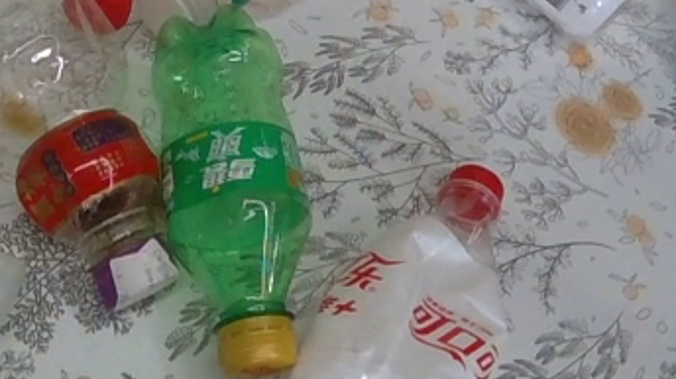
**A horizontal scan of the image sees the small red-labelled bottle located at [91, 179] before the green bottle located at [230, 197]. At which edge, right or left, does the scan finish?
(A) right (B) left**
A

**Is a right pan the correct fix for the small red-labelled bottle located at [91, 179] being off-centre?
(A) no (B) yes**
A

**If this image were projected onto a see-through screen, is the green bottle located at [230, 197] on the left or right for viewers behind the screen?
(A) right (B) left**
A

